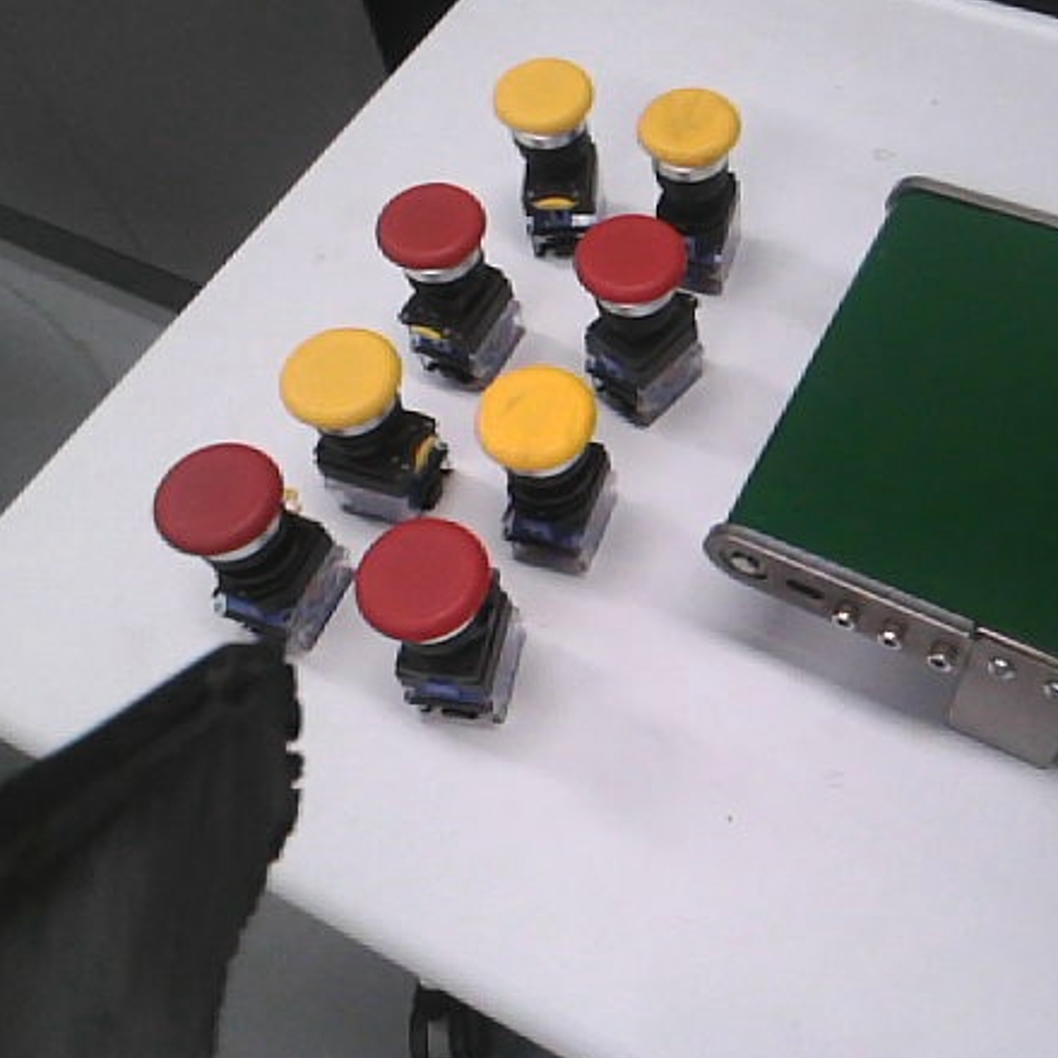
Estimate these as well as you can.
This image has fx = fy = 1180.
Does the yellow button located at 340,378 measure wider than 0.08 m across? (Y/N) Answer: N
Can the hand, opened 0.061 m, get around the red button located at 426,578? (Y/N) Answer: Y
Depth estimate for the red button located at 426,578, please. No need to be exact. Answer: 0.34 m or so.
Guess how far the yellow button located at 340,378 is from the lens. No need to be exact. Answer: I'd say 0.37 m.
